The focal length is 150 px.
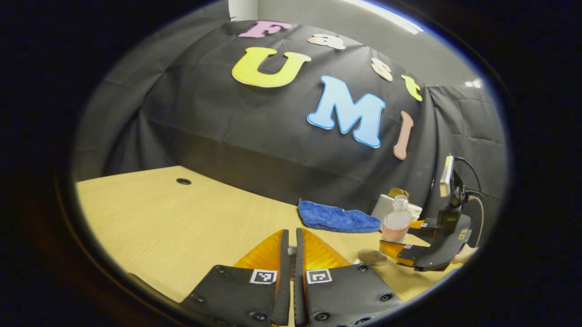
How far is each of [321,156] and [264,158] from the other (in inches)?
7.96

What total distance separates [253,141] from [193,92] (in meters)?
0.401

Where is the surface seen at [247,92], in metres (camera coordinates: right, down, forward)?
(-0.164, -0.330, 0.470)

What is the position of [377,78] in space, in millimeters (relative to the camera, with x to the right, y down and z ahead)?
(417, -486, 473)

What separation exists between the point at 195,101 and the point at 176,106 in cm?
11.7

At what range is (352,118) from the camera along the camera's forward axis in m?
0.490

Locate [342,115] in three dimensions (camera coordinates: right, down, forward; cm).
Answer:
(19.4, -22.5, 48.9)

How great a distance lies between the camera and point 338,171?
512 millimetres

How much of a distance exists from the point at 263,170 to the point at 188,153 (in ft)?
1.105

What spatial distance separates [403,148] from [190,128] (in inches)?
36.83

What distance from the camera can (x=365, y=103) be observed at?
0.486 meters

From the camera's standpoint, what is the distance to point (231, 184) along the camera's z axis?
1.690ft

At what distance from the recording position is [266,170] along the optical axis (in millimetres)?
509

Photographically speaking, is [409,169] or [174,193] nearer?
[174,193]

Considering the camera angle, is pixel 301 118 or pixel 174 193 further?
pixel 301 118

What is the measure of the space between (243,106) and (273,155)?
0.245 meters

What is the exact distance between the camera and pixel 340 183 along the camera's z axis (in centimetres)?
51.8

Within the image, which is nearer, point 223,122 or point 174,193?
point 174,193

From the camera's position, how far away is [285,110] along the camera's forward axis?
484 millimetres

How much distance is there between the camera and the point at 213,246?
0.177 m

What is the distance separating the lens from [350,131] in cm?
49.8
